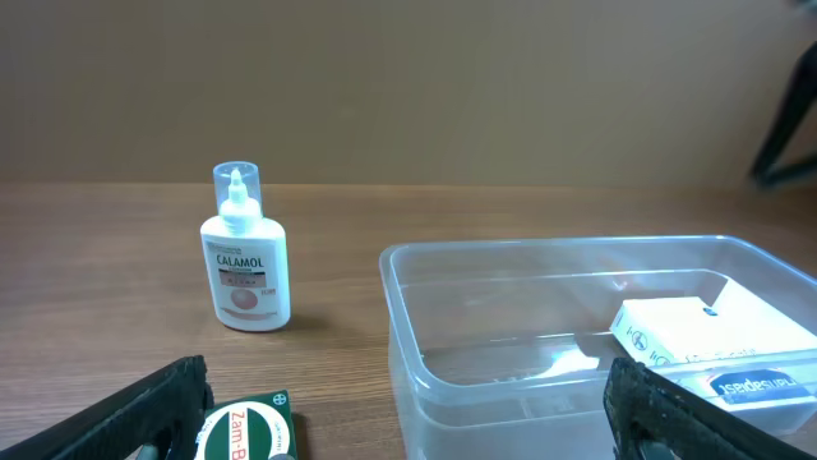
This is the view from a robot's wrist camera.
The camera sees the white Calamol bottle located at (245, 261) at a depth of 0.304 m.
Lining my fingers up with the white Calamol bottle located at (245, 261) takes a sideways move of 0.120 m left.
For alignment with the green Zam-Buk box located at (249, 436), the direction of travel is left.
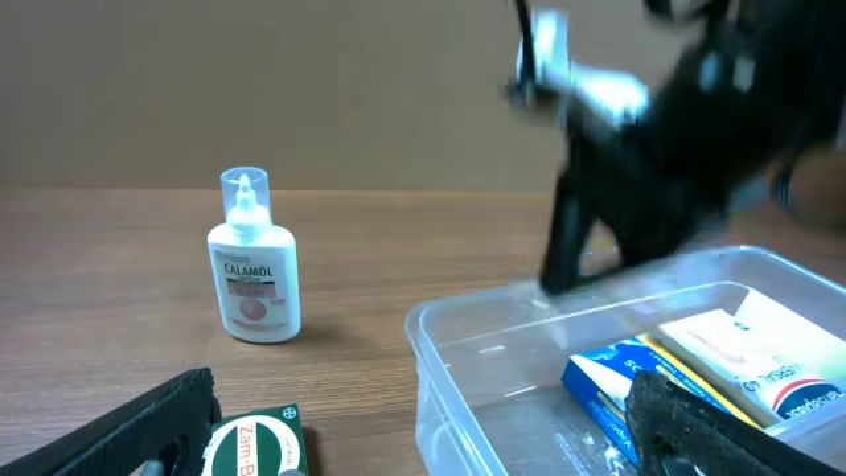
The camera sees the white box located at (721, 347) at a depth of 0.323 m.
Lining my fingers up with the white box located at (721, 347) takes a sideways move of 0.227 m right.
